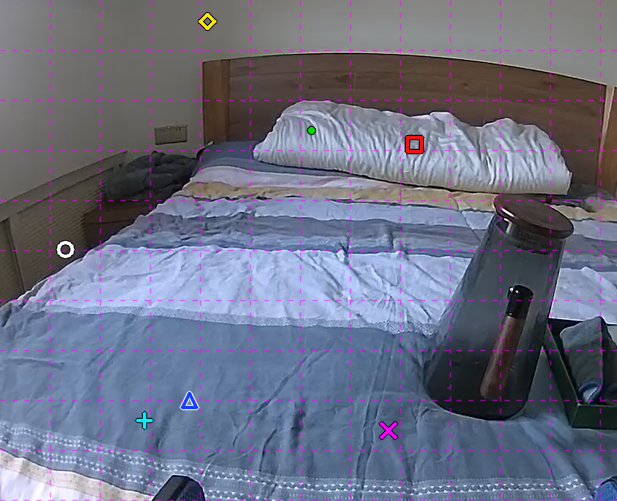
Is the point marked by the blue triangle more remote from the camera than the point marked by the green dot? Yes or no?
No
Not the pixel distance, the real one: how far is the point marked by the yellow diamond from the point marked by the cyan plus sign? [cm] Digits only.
172.3
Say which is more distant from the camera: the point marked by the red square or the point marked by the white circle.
point marked by the white circle
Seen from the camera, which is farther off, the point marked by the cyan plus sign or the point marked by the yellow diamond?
point marked by the yellow diamond
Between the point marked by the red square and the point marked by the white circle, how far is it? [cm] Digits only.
129.1
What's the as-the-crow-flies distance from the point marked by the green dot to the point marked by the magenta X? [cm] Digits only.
117.3
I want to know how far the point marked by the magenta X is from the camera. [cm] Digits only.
40.5
